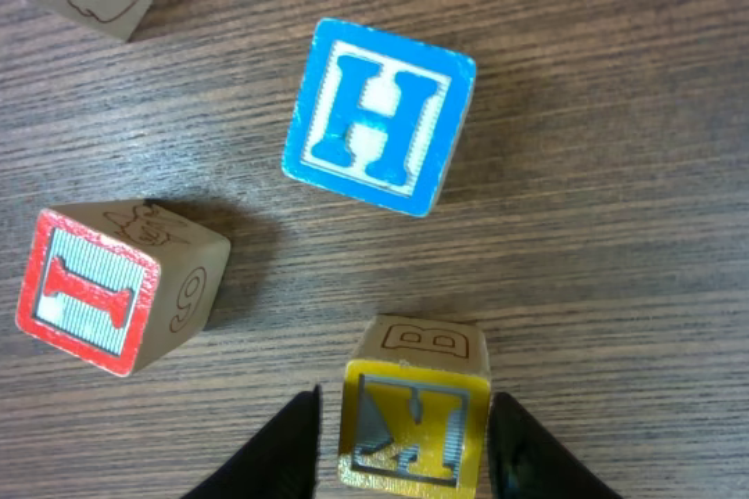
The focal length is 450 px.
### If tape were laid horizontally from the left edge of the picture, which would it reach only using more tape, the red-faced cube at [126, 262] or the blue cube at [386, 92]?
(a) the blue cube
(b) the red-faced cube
(a) the blue cube

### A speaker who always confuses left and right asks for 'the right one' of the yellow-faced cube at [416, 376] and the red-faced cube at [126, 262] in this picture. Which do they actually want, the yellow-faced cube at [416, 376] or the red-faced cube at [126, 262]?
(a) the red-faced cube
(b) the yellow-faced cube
(a) the red-faced cube

